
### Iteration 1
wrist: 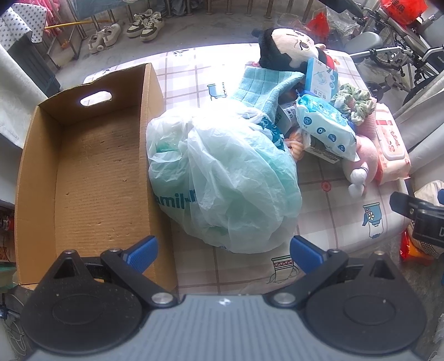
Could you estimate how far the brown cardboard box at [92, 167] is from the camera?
approx. 37.5 centimetres
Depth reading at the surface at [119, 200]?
approx. 35.8 centimetres
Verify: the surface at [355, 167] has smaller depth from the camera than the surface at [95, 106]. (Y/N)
Y

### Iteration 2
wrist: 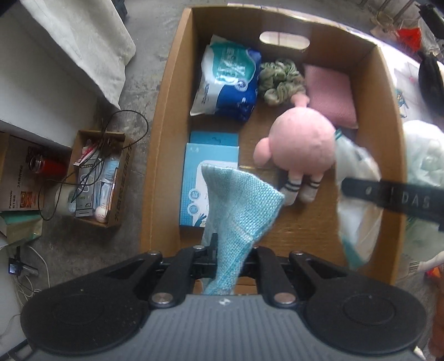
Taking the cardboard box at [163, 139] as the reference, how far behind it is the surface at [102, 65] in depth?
approx. 34.3 centimetres
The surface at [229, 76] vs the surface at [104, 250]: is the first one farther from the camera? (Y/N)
N
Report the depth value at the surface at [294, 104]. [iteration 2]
approx. 25.4 centimetres

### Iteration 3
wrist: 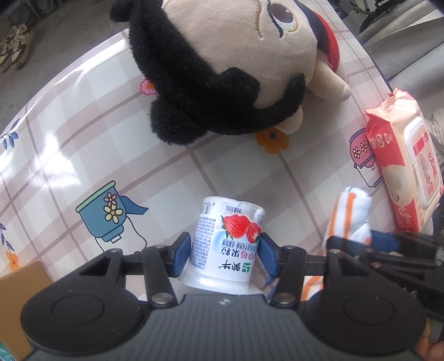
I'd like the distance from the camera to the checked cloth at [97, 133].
approx. 16.3 centimetres
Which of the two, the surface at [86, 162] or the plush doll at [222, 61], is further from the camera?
the surface at [86, 162]
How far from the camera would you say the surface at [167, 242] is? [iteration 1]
approx. 31.2 centimetres
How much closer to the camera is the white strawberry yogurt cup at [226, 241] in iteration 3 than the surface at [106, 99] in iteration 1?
23.8 centimetres
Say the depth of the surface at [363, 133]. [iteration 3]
approx. 21.6 centimetres
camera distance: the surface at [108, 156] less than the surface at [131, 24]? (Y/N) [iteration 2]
Y
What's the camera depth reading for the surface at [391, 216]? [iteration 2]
approx. 19.6 centimetres
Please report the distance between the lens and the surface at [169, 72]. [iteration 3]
approx. 9.8 centimetres
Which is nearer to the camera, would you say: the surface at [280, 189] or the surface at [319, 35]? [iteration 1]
the surface at [280, 189]
